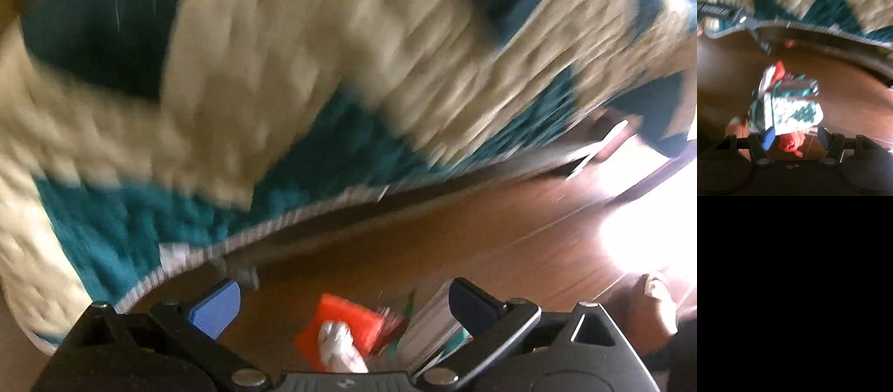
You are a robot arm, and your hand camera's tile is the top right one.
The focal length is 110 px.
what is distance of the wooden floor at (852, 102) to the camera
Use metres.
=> 0.366
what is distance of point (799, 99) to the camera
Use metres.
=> 0.341
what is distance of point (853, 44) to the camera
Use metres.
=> 0.277
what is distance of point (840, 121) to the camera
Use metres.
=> 0.364
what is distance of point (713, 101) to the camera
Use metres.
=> 0.506
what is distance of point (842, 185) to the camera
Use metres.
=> 0.036
